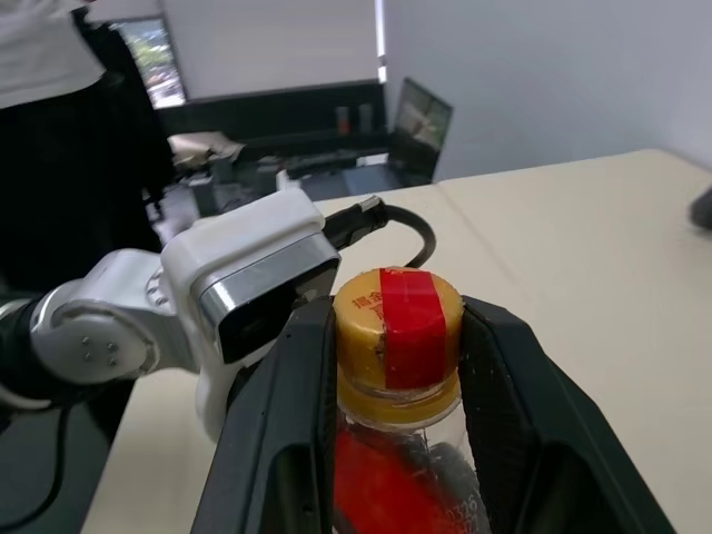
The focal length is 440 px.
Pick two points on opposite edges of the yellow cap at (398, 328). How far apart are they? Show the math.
Physical span ≈ 3.5 cm
Endpoints: (398, 268), (398, 426)
Span in the image = 426 − 268 = 158 px
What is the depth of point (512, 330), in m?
0.076
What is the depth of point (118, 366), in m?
0.225
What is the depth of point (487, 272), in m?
0.481
